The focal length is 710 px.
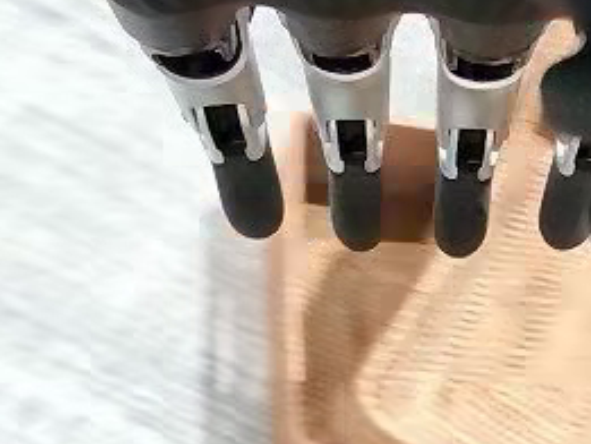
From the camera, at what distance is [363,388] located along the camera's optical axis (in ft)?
1.261

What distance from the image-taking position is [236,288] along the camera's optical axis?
0.636 metres

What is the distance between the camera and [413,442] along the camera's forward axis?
1.243ft

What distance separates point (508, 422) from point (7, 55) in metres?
0.532

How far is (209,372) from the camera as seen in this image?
59.8 cm

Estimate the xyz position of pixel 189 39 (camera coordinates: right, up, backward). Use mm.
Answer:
(-15, 26, -119)

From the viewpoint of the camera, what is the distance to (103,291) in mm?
618

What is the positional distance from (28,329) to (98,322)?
0.171 ft

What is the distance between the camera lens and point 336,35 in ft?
0.418

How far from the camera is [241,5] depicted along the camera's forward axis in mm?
105

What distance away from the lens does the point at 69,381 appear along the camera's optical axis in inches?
22.82

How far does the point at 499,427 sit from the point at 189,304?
287mm

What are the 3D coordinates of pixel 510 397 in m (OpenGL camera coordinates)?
(0.159, -0.127, -0.494)

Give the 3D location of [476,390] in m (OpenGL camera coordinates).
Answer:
(0.132, -0.121, -0.493)

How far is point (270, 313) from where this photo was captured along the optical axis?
608 mm

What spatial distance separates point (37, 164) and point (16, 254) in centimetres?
8.4
